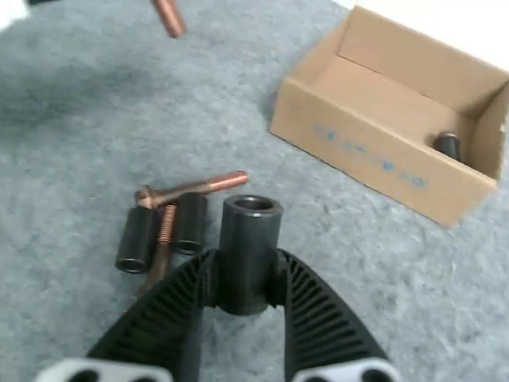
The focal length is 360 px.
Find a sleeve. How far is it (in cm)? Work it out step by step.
Position in the image: (249, 243)
Opposite edges: (237, 315), (255, 195)
Apparent size = sqrt((255 - 237)**2 + (315 - 195)**2) = 121 px
True size ~ 4.0 cm
Depth = focal length * true size / apparent size = 360 * 4.0 / 121 = 11.9 cm
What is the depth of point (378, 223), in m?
0.247
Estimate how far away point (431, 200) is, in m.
0.246
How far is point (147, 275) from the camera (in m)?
0.196
